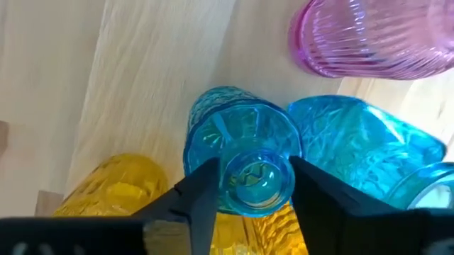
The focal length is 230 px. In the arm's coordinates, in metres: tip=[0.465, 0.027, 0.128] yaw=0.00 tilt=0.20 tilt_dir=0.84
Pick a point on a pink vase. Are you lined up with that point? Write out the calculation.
Pink vase: pixel (364, 38)
Spot straight below the gripper: (253, 167)
Offset right in the picture ≈ 0.058 m
Offset up in the picture ≈ 0.061 m
Picture right, in the arm's axes = (cos(yaw), sin(yaw)) = (cos(0.00), sin(0.00)) = (1.000, 0.000)
Picture up, in the arm's axes = (-sin(yaw), cos(yaw)) = (0.000, 1.000)
Move = offset right × picture right + offset up × picture up = 0.058 × (1.000, 0.000) + 0.061 × (0.000, 1.000) = (0.058, 0.061) m
Goal = tip + move = (0.465, 0.027) + (0.058, 0.061) = (0.523, 0.088) m
Distance to move = √(0.058² + 0.061²) = 0.084 m
Lined up (within 0.02 m)? 0.084 ≥ 0.02, so no
